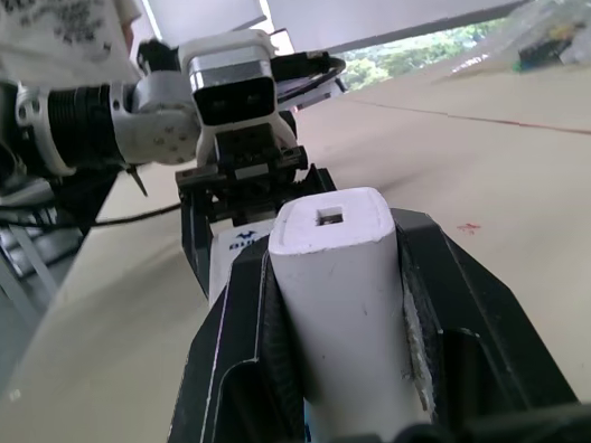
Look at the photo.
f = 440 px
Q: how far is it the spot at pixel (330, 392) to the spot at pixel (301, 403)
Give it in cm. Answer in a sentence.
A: The segment joining the spot at pixel (330, 392) and the spot at pixel (301, 403) has a length of 0.6 centimetres.
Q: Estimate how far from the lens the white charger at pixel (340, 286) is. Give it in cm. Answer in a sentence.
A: Seen from the camera, the white charger at pixel (340, 286) lies at a depth of 7.3 centimetres.
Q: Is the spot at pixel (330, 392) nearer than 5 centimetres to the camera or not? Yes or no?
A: no
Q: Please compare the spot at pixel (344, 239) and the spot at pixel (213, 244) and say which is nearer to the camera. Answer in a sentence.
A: Of the spot at pixel (344, 239) and the spot at pixel (213, 244), the camera is closer to the spot at pixel (344, 239).
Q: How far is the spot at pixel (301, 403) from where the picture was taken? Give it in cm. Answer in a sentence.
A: The camera is separated from the spot at pixel (301, 403) by 7.6 centimetres.
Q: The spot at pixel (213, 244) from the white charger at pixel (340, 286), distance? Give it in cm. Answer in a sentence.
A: The straight-line distance between the spot at pixel (213, 244) and the white charger at pixel (340, 286) is 13.5 centimetres.
